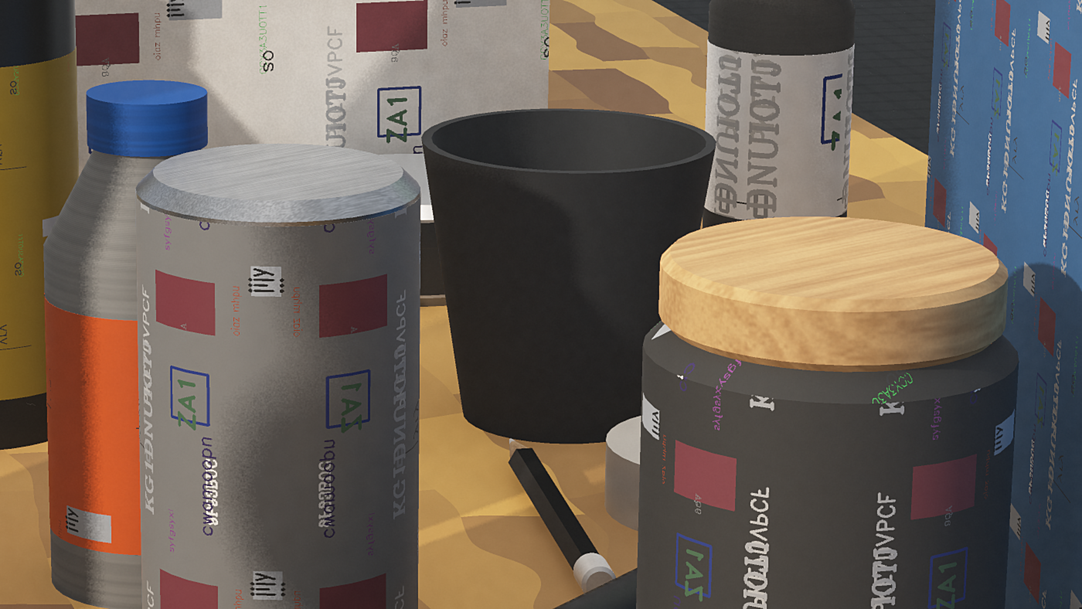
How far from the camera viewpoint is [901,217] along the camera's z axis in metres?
1.250

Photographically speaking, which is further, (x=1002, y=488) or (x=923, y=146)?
(x=923, y=146)

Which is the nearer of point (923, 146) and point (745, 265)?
point (745, 265)

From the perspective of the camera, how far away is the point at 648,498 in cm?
69.7

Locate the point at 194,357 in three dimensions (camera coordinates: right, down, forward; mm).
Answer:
(-79, 12, 757)

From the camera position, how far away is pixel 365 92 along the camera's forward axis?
3.880ft

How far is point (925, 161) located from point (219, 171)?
612 mm

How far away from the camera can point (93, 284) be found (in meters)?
0.818

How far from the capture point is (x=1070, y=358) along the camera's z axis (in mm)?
718

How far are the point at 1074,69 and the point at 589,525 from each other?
245mm

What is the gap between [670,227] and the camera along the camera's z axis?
3.156ft

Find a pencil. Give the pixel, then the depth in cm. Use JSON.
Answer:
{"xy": [559, 518], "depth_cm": 88.6}

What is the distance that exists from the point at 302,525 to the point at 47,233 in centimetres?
22.2

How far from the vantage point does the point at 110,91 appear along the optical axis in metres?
0.830

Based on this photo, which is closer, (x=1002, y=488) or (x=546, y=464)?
(x=1002, y=488)

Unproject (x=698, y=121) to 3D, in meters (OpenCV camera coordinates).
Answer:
(0.066, -0.077, 1.406)

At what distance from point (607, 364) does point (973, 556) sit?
295 millimetres

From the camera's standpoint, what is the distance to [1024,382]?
0.761 metres
